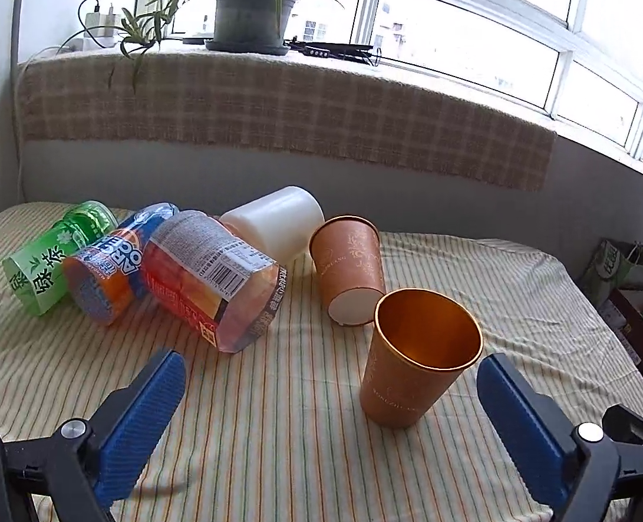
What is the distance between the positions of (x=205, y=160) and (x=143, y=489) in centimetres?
43.8

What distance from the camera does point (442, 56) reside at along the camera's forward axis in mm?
1126

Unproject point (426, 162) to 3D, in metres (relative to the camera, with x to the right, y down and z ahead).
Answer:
(0.163, -0.152, 0.534)

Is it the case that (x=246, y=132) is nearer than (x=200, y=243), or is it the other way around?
(x=200, y=243)

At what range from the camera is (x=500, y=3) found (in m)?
0.969

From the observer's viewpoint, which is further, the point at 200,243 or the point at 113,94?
the point at 113,94

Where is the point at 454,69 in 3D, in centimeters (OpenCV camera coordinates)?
(49.6, -71.3, 115.8)

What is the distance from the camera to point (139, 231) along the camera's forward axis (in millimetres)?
281

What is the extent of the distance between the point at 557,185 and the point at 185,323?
666 mm

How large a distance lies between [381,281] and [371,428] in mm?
122

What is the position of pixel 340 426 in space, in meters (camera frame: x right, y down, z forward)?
(0.013, 0.114, 0.233)

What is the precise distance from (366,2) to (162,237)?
3.761ft

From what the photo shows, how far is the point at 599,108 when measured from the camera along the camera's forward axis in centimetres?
123.8

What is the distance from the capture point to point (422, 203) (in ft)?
1.876

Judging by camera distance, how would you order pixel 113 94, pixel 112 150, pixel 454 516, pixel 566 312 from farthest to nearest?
pixel 112 150
pixel 113 94
pixel 566 312
pixel 454 516

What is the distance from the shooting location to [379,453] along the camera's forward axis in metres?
0.217

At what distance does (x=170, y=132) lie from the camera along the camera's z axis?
1.523 ft

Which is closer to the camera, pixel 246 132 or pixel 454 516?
pixel 454 516

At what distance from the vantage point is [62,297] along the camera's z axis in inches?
10.06

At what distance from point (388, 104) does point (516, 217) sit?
13.09 inches

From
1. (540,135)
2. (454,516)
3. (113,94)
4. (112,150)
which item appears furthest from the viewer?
(540,135)

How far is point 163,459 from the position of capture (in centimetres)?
18.4

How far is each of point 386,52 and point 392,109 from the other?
822 mm
